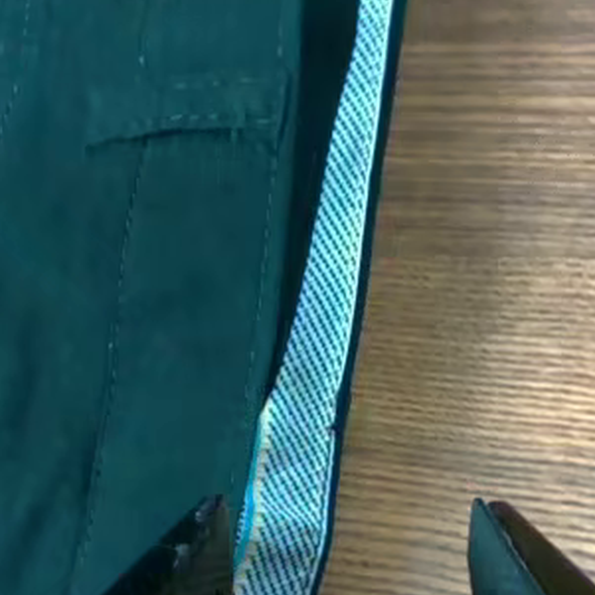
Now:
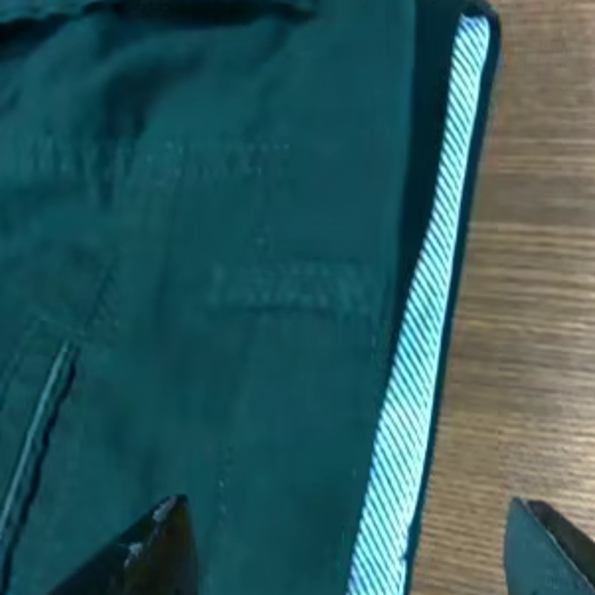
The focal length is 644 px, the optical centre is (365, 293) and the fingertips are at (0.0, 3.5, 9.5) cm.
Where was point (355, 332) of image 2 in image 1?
[251, 151]
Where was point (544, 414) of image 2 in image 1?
[474, 254]
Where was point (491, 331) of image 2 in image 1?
[415, 166]
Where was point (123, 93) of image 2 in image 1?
out of view
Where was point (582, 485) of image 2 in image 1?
[515, 328]
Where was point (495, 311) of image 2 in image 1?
[417, 145]
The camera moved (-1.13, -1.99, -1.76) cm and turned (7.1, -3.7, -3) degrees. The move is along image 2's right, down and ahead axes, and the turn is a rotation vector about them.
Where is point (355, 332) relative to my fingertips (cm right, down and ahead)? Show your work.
Same point in image 1: (251, 151)
Lens distortion: small
Corrected for the turn = (251, 151) rotated by (-7.1, 3.7, 3) degrees = (301, 229)
Disparity in y = 229 - 332 = -103 px
Pixels from centre = 229 - 293 = -64 px
Depth = (focal length * move down - pixels from centre * move ahead) / disparity = (644 * (-1.99) - (-64) * (-1.76)) / (-103) = (-1281.56 - 112.64) / (-103) = -1394.2 / (-103) = 13.5 cm
Right of the camera = (x - centre x) * depth / focal length = (355 - 365) * 13.5 / 644 = -0.2 cm
Down from the camera = (y - centre y) * depth / focal length = (332 - 293) * 13.5 / 644 = 0.8 cm
From the fingertips = (right, down, depth) - fingertips = (-0.2, 0.8, 13.5) - (0.0, 3.5, 9.5) = (-0.2, -2.7, 4.0) cm
Would the fingertips close on that exact spot? no
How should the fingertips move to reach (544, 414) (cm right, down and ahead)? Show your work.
Same point in image 1: (474, 254)
Lens distortion: small
Corrected for the turn = (474, 254) rotated by (-7.1, 3.7, 3) degrees = (517, 341)
Disparity in y = 341 - 414 = -73 px
Pixels from centre = 341 - 293 = 48 px
Depth = (focal length * move down - pixels from centre * move ahead) / disparity = (644 * (-1.99) - 48 * (-1.76)) / (-73) = (-1281.56 - (-84.48)) / (-73) = -1197.08 / (-73) = 16.4 cm
Right of the camera = (x - centre x) * depth / focal length = (544 - 365) * 16.4 / 644 = 4.6 cm
Down from the camera = (y - centre y) * depth / focal length = (414 - 293) * 16.4 / 644 = 3.1 cm
From the fingertips = (right, down, depth) - fingertips = (4.6, 3.1, 16.4) - (0.0, 3.5, 9.5) = (4.6, -0.4, 6.9) cm
Would the fingertips close on that exact spot? no
